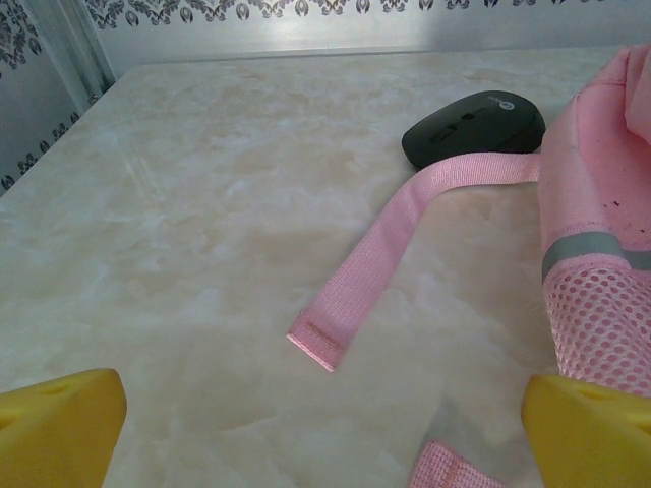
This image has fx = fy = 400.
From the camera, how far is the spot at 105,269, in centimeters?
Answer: 22.5
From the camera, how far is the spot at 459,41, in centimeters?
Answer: 39.6
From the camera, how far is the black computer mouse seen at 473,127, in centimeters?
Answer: 25.0
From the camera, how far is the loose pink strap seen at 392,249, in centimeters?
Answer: 21.7
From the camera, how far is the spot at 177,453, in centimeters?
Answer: 15.3
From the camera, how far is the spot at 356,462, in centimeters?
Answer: 14.6
